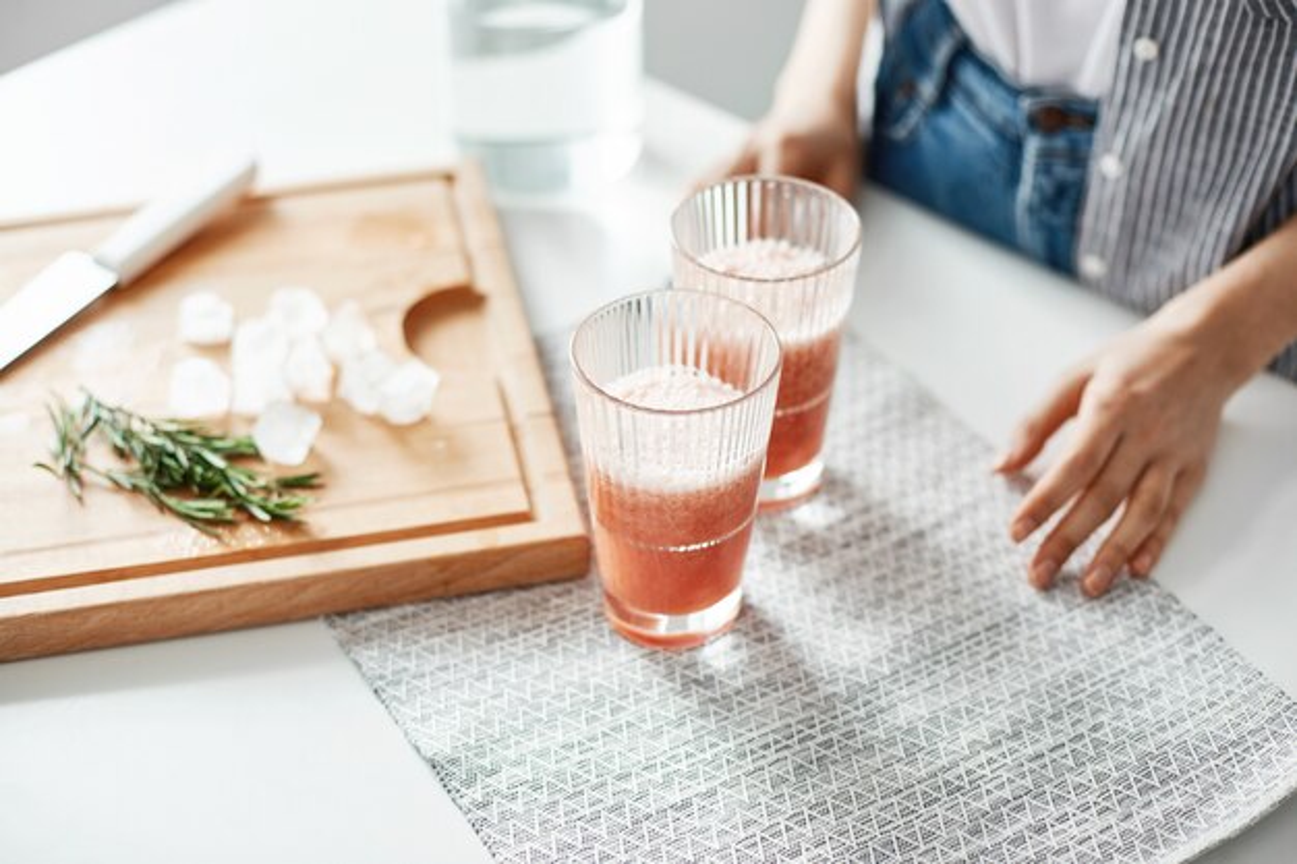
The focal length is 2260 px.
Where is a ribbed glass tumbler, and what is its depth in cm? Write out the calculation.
Position in the image: (672, 456)
Edge pixels: (668, 647), (676, 291)
Size in pixels = √((676 − 668)² + (647 − 291)²) = 356 px
Real size ≈ 14.4 cm
Depth = focal length × real size ÷ size in pixels = 2260 × 14.4 ÷ 356 = 91.4 cm
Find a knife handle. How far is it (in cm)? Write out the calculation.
Position in the image: (173, 220)
Edge pixels: (106, 266), (255, 162)
Size in pixels = √((255 − 106)² + (266 − 162)²) = 182 px
Real size ≈ 8.9 cm
Depth = focal length × real size ÷ size in pixels = 2260 × 8.9 ÷ 182 = 110.5 cm
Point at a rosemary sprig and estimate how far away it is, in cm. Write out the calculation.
Position in the image: (173, 465)
Edge pixels: (54, 432), (309, 502)
Size in pixels = √((309 − 54)² + (502 − 432)²) = 264 px
Real size ≈ 11.5 cm
Depth = focal length × real size ÷ size in pixels = 2260 × 11.5 ÷ 264 = 98.4 cm
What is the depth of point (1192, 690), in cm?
92.2
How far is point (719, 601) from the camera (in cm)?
94.7
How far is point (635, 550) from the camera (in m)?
0.921
